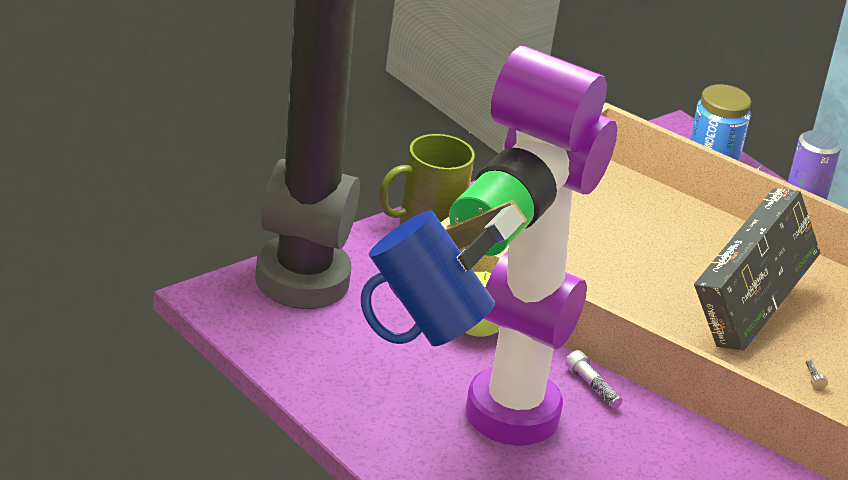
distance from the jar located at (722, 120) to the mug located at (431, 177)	0.4 m.
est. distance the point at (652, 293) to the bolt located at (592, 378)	0.2 m.
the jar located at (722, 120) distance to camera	2.9 m.
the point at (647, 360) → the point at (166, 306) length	0.6 m.
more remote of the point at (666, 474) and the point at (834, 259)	The point at (834, 259).
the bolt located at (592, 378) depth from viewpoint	2.5 m.
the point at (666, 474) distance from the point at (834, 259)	0.5 m.
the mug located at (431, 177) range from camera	2.7 m.
